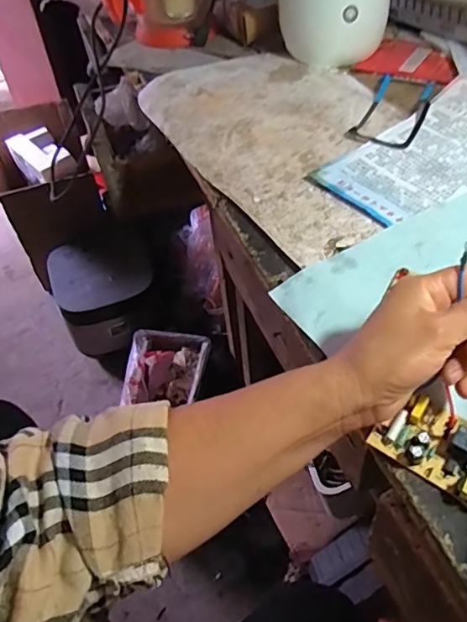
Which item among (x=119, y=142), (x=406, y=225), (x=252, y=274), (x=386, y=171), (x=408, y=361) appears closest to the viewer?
(x=408, y=361)

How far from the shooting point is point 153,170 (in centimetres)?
79.7

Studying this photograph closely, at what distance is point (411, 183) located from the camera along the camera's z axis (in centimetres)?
52.6

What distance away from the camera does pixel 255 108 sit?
2.178 ft

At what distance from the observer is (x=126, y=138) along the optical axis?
844 mm

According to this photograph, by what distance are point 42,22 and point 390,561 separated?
1289mm

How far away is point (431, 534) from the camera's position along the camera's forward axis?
0.31 m

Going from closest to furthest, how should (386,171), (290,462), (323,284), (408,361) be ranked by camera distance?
(408,361) → (290,462) → (323,284) → (386,171)

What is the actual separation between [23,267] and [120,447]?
1522 mm

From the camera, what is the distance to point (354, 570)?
2.513 ft

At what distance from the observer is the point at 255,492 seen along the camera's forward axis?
1.074 ft

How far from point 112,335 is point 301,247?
3.021ft

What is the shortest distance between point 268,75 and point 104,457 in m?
0.62

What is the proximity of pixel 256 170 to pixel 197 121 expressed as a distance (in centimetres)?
14.0

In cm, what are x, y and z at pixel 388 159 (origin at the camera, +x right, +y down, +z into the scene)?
(18.2, -17.9, 55.4)

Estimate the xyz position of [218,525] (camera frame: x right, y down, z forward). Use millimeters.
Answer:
(-8, 134, 333)

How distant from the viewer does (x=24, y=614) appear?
10.86 inches

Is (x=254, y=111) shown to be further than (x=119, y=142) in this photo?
No

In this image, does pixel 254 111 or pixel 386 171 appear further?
pixel 254 111

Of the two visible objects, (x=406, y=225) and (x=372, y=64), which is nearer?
(x=406, y=225)

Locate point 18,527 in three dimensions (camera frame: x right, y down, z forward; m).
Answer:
(-0.107, 0.107, 0.274)

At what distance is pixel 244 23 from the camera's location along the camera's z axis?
80.6 centimetres

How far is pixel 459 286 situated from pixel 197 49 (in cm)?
73.0
